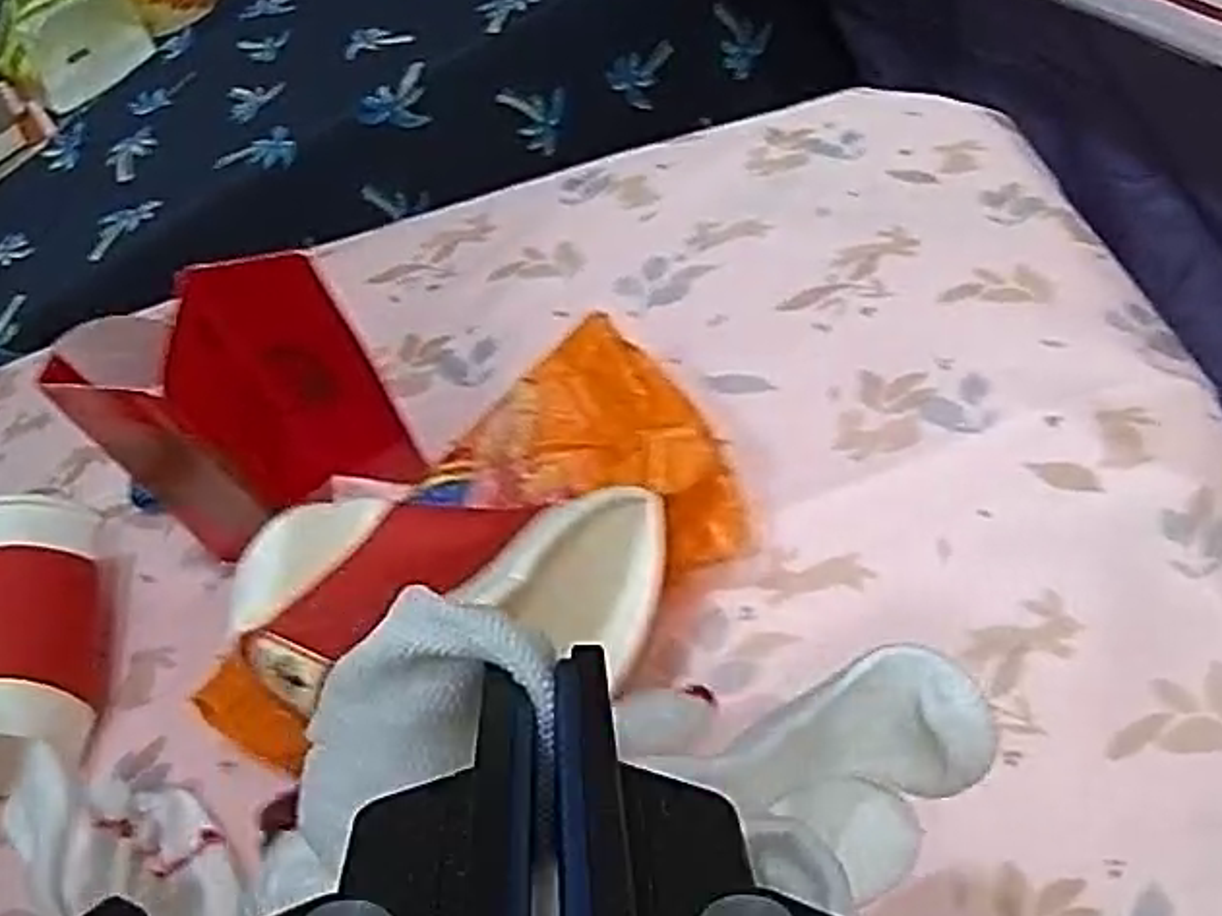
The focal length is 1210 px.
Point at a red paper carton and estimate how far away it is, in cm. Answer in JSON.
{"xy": [243, 401], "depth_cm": 33.0}
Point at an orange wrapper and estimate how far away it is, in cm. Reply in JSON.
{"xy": [597, 411], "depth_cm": 31.6}
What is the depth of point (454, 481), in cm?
32.5
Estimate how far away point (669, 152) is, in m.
0.46
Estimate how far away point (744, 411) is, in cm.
34.6
